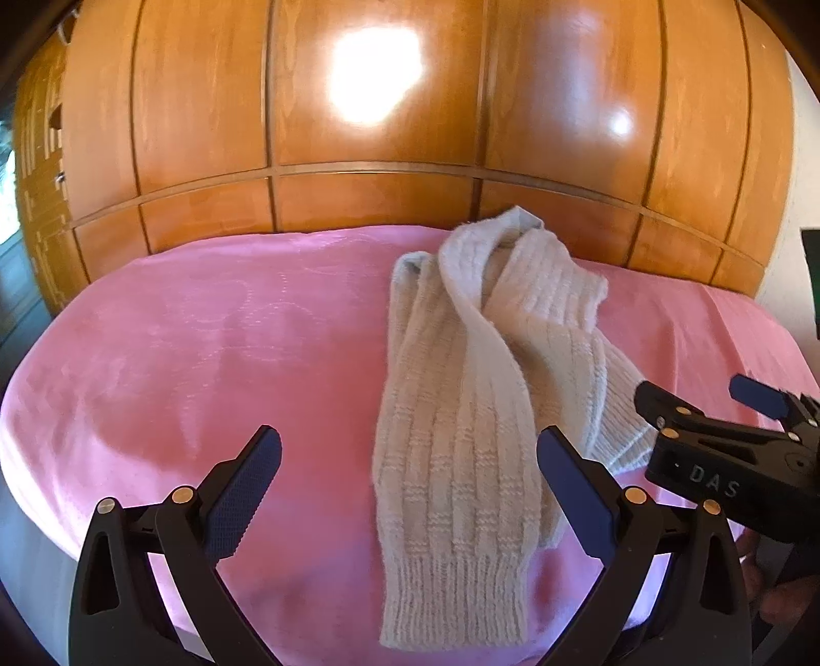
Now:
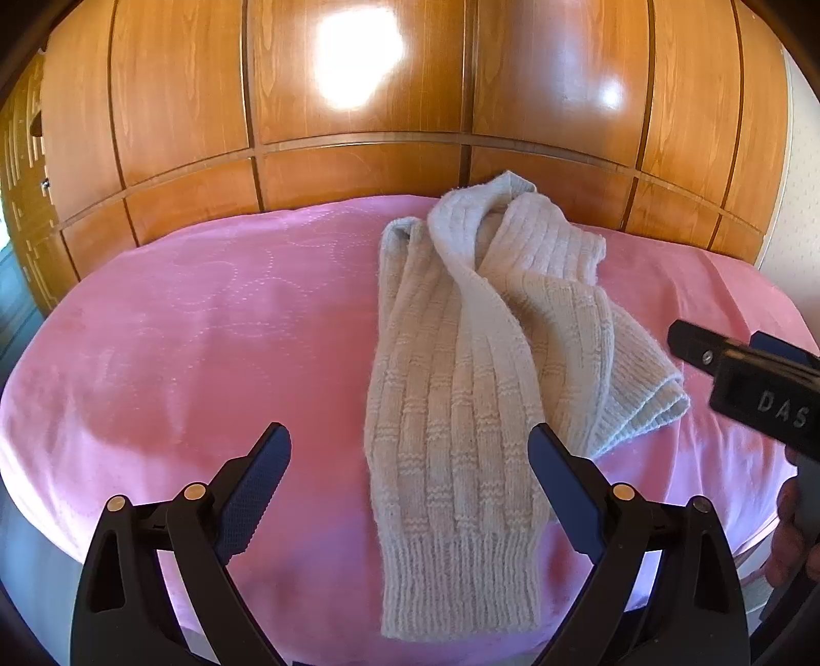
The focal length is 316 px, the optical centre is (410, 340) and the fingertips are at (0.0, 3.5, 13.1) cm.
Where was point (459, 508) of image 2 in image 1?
[457, 533]
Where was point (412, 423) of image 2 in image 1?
[418, 455]
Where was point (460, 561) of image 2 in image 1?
[455, 580]
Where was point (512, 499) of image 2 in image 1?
[505, 526]
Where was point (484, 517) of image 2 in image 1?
[478, 542]
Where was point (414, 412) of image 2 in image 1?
[420, 445]
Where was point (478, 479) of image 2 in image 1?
[475, 508]
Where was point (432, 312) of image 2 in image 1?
[439, 349]
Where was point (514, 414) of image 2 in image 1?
[511, 450]
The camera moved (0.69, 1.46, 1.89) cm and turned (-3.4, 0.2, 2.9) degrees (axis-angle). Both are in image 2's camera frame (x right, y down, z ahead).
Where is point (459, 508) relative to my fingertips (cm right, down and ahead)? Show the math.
In image 1: (457, 533)
Lens distortion: too large to triangulate
Depth ≈ 15.7 cm
Right of the camera ≈ 2.8 cm
Down from the camera ≈ 9.4 cm
Offset = (right, down, depth) - fingertips = (2.8, 9.4, 15.7) - (0.0, 3.5, 13.1) = (2.8, 5.9, 2.6) cm
Between the fingers? no
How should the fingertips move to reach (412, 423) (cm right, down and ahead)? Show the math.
In image 1: (418, 455)
Lens distortion: too large to triangulate
Depth ≈ 19.8 cm
Right of the camera = (x - centre x) · depth / focal length = (412 - 410) · 19.8 / 316 = 0.1 cm
Down from the camera = (y - centre y) · depth / focal length = (423 - 340) · 19.8 / 316 = 5.2 cm
Offset = (right, down, depth) - fingertips = (0.1, 5.2, 19.8) - (0.0, 3.5, 13.1) = (0.1, 1.7, 6.7) cm
Between the fingers? no
